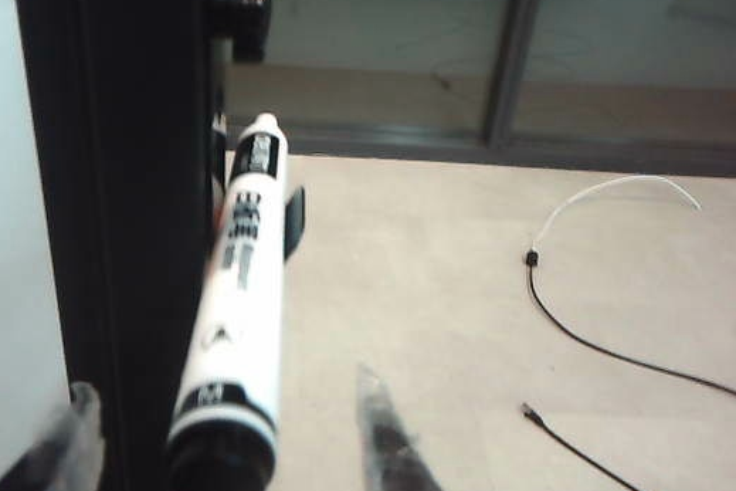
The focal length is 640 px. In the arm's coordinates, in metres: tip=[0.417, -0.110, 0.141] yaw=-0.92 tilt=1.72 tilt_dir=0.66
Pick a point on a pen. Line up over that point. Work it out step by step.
Pen: pixel (237, 317)
Going straight down, the gripper lands at: (230, 409)
Gap right in the picture ~ 0.000 m
Gap up in the picture ~ 0.014 m
Picture right, in the arm's axes = (cos(yaw), sin(yaw)) = (cos(-0.92), sin(-0.92)) = (0.606, -0.796)
Picture up, in the arm's axes = (-sin(yaw), cos(yaw)) = (0.796, 0.606)
Move = gap right * picture right + gap up * picture up = 0.000 * (0.606, -0.796) + 0.014 * (0.796, 0.606) = (0.011, 0.008) m
Goal = tip + move = (0.417, -0.110) + (0.011, 0.008) = (0.428, -0.102) m
Length of the move = sqrt(0.011**2 + 0.008**2) = 0.014 m
Lined up before moving (within 0.02 m)? 0.014 < 0.02, so yes
